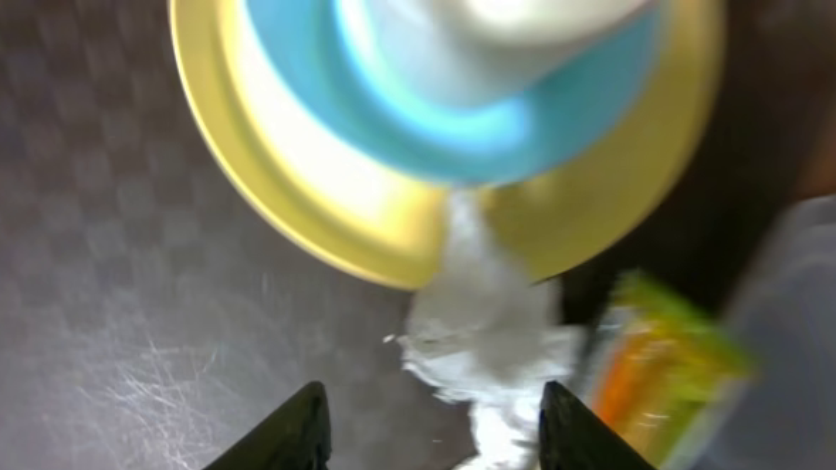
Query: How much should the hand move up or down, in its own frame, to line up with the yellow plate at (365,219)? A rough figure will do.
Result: up 13mm
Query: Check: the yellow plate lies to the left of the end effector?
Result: yes
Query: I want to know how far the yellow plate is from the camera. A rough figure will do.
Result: 166mm
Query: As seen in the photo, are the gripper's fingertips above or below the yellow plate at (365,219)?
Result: below
